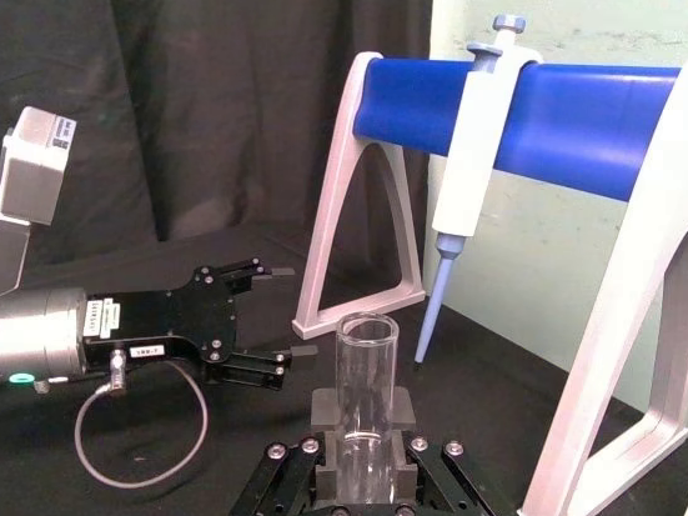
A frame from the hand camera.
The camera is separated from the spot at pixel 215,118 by 0.73 meters.
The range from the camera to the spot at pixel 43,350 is 0.29 meters.
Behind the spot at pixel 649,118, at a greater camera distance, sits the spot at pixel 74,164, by 0.38 meters.
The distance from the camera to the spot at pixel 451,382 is 0.46 meters.
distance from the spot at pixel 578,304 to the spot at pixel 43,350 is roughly 0.73 meters
